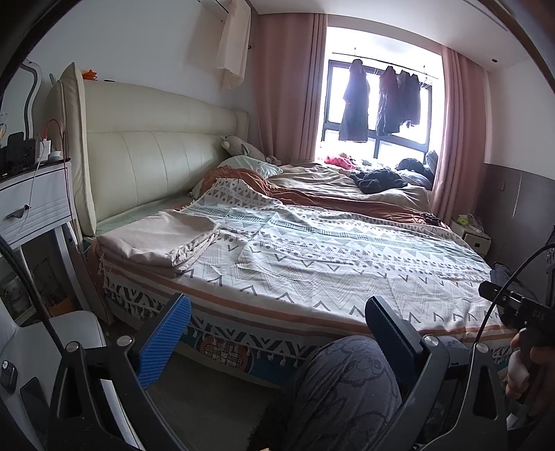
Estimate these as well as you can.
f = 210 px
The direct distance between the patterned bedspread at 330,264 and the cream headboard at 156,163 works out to 0.934m.
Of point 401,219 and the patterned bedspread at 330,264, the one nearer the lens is the patterned bedspread at 330,264.
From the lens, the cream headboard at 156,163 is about 0.921m away.
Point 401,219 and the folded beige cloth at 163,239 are 1.282m apart.
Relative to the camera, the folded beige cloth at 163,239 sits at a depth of 0.587m.
